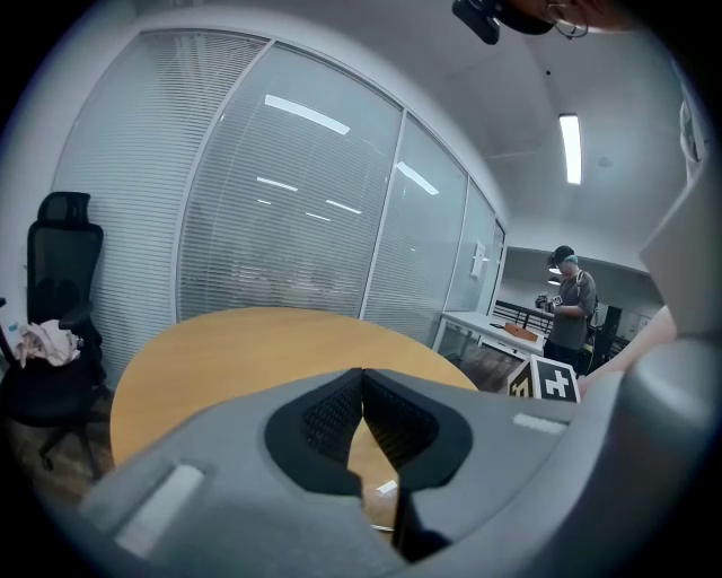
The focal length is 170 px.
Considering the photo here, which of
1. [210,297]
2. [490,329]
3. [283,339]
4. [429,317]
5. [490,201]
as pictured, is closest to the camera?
[283,339]

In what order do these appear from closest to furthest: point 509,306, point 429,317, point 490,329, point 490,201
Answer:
point 490,329 → point 429,317 → point 490,201 → point 509,306

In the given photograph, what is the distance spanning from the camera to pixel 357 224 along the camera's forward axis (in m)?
1.02

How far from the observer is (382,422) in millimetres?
83

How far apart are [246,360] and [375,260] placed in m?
0.94

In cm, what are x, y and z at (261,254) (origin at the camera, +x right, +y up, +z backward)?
(-50.1, 15.3, -78.4)

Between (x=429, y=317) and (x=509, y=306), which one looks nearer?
(x=429, y=317)

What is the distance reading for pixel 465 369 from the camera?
6.716ft

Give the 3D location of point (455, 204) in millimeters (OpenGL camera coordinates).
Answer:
(979, 827, -1536)

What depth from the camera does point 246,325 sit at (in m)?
0.55

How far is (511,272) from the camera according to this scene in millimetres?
3009

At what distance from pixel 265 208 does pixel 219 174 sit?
0.29 m

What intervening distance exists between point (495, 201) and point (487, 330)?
229.4 centimetres

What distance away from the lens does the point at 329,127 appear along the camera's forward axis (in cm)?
78.9

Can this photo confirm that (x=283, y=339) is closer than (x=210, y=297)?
Yes

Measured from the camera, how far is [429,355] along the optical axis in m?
0.65

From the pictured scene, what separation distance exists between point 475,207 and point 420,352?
208.3 centimetres

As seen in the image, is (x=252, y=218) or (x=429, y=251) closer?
(x=252, y=218)

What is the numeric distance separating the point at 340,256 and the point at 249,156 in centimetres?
73.7

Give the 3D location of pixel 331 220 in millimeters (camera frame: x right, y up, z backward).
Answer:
(-168, 368, -934)

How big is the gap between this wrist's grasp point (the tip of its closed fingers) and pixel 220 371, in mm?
404

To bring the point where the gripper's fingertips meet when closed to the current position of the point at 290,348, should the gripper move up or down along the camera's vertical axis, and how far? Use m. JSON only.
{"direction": "down", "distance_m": 0.147}

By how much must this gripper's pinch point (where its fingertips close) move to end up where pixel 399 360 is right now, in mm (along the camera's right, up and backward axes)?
(132, -216, -455)

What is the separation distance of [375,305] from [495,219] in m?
2.70

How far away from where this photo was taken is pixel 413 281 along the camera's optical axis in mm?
1396

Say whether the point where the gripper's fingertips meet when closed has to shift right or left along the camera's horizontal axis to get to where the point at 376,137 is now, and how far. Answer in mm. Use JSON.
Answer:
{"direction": "right", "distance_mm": 100}

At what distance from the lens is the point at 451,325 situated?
2013 mm
